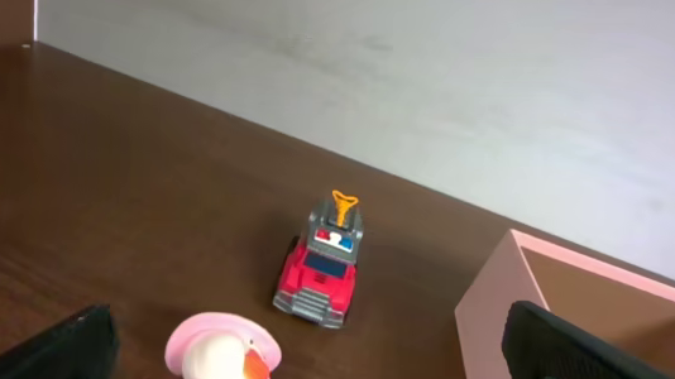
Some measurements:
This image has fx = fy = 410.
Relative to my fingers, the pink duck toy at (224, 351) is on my left.
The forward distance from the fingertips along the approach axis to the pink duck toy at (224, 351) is 8.7 cm.
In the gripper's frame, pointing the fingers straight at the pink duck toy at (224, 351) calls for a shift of 4.7 cm left and 10.9 cm down.
